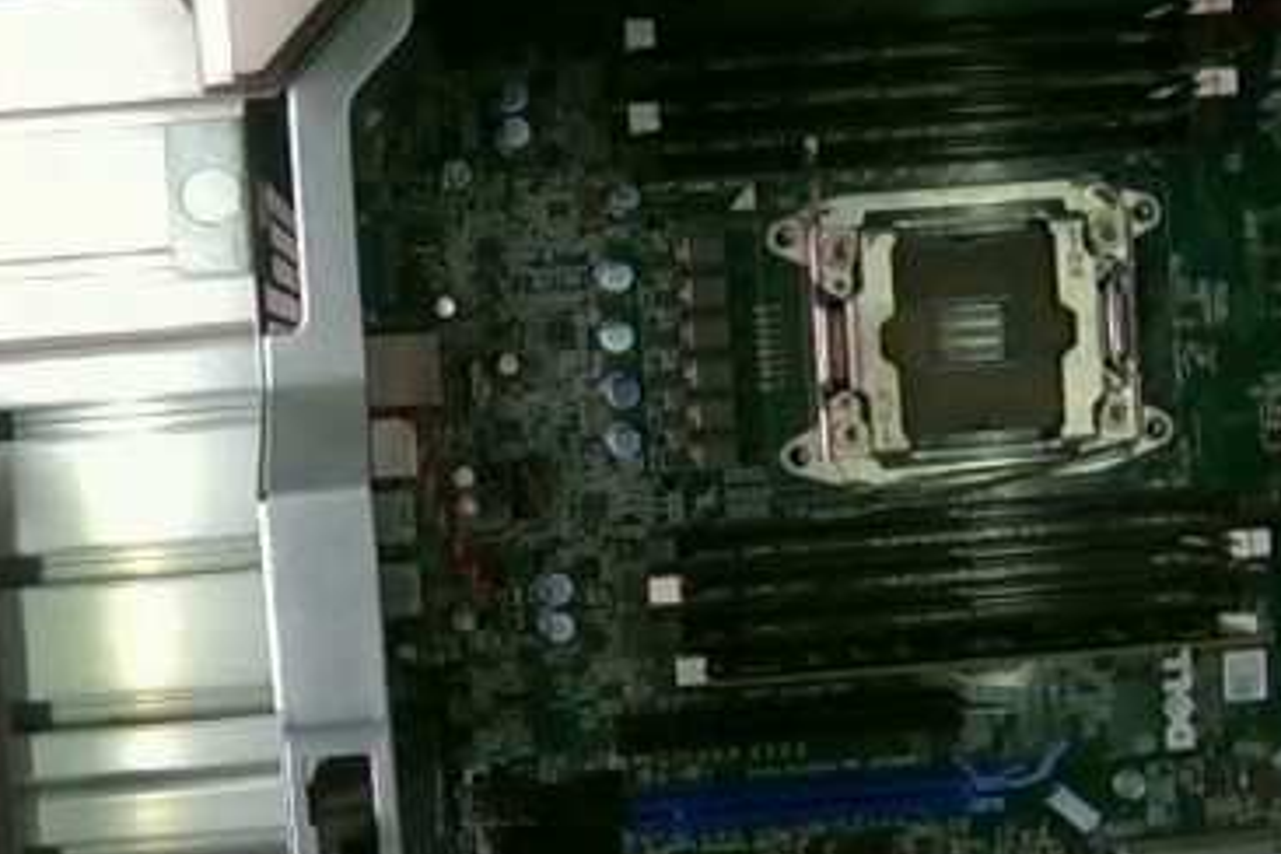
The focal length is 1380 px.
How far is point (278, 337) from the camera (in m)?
0.217
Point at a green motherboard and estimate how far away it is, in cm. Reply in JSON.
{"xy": [1069, 642], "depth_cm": 34.6}
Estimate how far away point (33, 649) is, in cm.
36.9
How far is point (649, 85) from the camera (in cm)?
33.6
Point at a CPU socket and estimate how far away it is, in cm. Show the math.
Pixel: (974, 302)
Edges: (809, 343), (1134, 321)
Apparent span = √((1134 − 809)² + (343 − 321)²) = 326 px
True span ≈ 8.4 cm
Distance = focal length × true span ÷ apparent span = 1380 × 8.4 ÷ 326 = 35.6 cm
